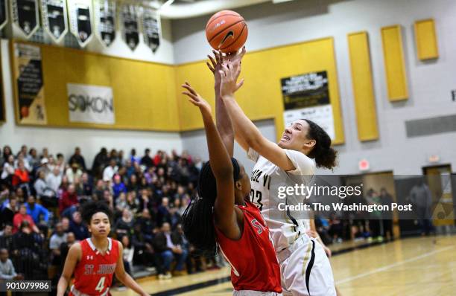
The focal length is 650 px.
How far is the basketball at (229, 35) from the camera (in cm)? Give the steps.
Edge pixels: (226, 10), (226, 54)
Physical size ≈ 31.2 cm
Size in the image = 54 − 10 = 44 px
Distance = focal length × physical size ÷ size in the image = 650 × 31.2 ÷ 44 = 460.9 cm
